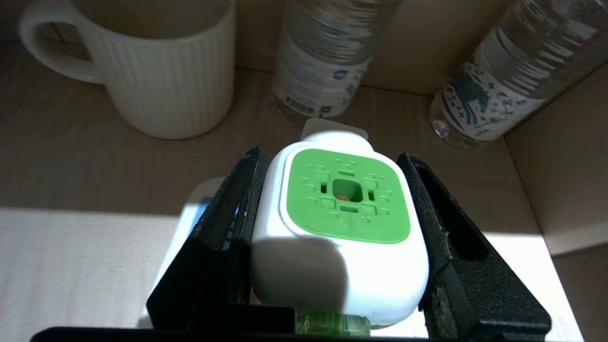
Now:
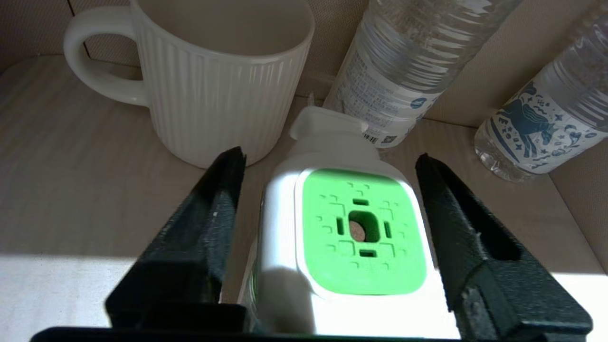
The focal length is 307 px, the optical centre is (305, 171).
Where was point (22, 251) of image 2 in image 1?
[4, 205]
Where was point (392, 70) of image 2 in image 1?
[309, 45]
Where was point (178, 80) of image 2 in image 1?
[115, 61]
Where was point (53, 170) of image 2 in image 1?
[30, 141]
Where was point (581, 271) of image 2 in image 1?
[518, 232]
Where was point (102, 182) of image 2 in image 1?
[71, 150]
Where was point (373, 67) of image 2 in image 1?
[294, 43]
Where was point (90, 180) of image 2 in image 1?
[61, 149]
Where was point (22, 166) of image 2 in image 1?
[4, 138]
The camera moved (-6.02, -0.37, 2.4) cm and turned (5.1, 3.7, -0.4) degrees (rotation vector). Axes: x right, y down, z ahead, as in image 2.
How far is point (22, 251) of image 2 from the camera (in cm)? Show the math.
In image 1: (4, 205)
Lens distortion: small
Without the rotation = (4, 205) rotated by (-5.1, -3.7, 0.4) degrees = (-43, 234)
Shift in x = -43 − 22 = -65 px
Pixels from centre = -43 − 305 = -348 px
Depth = (focal length × move right − pixels from centre × move ahead) ÷ shift = (307 × (-6.02) − (-348) × 2.4) ÷ (-65) = (-1848.14 − (-835.2)) ÷ (-65) = -1012.94 ÷ (-65) = 15.6 cm
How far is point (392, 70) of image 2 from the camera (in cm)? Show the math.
In image 1: (309, 45)
Lens distortion: small
Without the rotation = (309, 45) rotated by (-5.1, -3.7, 0.4) degrees = (290, 76)
Shift in x = 290 − 392 = -102 px
Pixels from centre = 290 − 305 = -15 px
Depth = (focal length × move right − pixels from centre × move ahead) ÷ shift = (307 × (-6.02) − (-15) × 2.4) ÷ (-102) = (-1848.14 − (-36)) ÷ (-102) = -1812.14 ÷ (-102) = 17.8 cm
